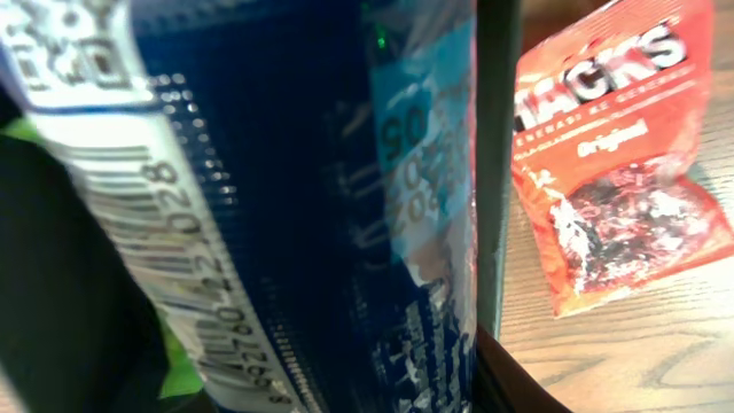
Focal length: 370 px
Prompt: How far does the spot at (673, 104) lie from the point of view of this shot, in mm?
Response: 172

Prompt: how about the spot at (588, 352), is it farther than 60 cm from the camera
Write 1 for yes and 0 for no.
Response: 0

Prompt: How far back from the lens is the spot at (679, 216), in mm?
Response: 195

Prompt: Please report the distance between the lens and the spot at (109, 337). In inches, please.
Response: 7.7

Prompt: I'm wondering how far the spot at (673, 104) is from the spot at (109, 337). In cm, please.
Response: 30.5

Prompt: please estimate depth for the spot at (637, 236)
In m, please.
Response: 0.198

